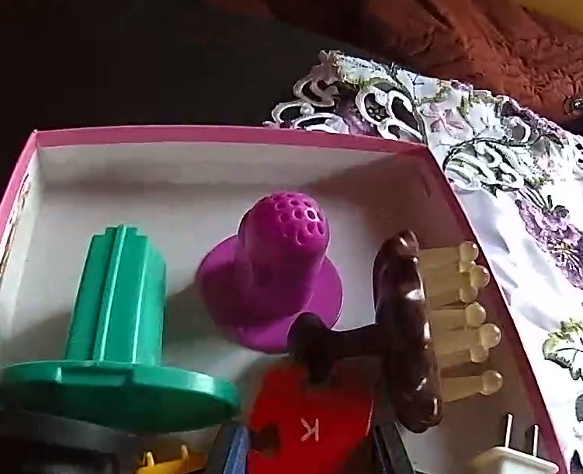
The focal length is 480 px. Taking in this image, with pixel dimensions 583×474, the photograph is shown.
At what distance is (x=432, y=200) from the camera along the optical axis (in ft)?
0.702

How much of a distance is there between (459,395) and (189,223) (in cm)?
12.9

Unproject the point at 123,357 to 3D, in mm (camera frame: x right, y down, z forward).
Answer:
(-45, 31, 119)

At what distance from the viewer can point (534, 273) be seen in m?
0.225

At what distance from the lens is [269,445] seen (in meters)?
0.107

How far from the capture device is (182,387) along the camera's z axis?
0.384ft

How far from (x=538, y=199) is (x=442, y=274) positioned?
0.606 ft

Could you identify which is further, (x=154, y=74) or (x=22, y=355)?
(x=154, y=74)

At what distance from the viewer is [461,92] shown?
307 millimetres

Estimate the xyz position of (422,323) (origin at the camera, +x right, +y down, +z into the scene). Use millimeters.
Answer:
(36, 23, 125)

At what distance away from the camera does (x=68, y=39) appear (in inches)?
12.03

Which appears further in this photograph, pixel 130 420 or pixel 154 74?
pixel 154 74

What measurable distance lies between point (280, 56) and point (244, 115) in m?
0.084

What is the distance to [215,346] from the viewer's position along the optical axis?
0.166 metres

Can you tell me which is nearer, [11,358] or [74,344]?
[74,344]

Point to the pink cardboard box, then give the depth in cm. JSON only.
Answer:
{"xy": [1, 248], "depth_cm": 15.2}

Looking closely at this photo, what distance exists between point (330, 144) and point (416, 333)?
0.385 feet

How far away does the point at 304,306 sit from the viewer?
6.92 inches
